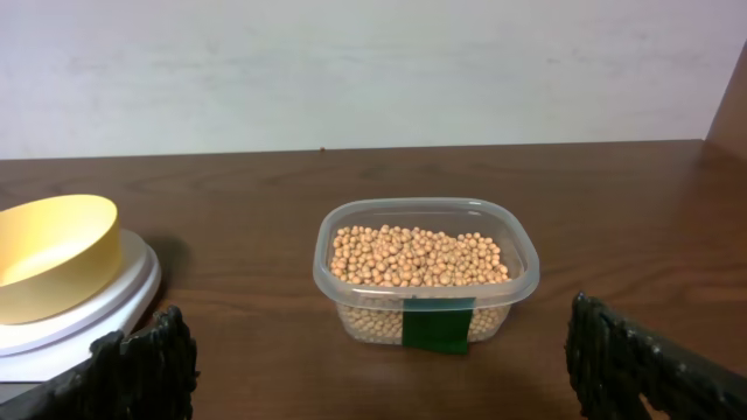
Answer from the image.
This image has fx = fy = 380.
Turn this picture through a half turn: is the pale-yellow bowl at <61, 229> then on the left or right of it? right
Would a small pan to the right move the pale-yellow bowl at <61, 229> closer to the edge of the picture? yes
